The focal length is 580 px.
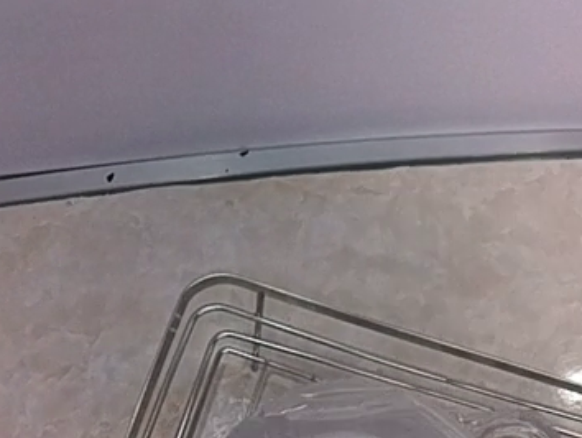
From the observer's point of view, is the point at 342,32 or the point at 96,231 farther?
the point at 96,231

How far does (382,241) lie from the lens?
40.4 centimetres

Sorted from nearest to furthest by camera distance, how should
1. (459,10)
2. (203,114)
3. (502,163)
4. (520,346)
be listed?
(459,10), (520,346), (203,114), (502,163)

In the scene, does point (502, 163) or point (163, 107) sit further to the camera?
point (502, 163)

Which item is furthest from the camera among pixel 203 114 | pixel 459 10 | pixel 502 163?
pixel 502 163

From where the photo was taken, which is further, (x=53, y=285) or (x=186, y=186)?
(x=186, y=186)

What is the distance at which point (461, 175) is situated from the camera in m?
0.430

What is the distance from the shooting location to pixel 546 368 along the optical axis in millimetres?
368

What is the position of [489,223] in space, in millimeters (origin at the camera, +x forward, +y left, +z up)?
(414, -147, -2)

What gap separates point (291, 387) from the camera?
0.358m

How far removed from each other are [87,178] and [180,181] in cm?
7.3

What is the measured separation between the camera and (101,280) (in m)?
0.383

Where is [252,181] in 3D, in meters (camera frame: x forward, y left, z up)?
(0.419, 0.028, 0.027)

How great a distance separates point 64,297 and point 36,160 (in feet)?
0.374

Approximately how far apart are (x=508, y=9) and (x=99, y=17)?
0.244m

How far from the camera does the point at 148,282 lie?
0.384 meters

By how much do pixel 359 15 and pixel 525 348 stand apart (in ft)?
0.811

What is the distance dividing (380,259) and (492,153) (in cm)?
13.7

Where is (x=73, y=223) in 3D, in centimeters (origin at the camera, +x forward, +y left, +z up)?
(39.9, 15.7, -0.2)

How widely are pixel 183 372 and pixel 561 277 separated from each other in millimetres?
278

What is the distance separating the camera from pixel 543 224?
41.6cm

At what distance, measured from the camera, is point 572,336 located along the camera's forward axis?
0.379 meters

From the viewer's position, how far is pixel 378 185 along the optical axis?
16.65 inches
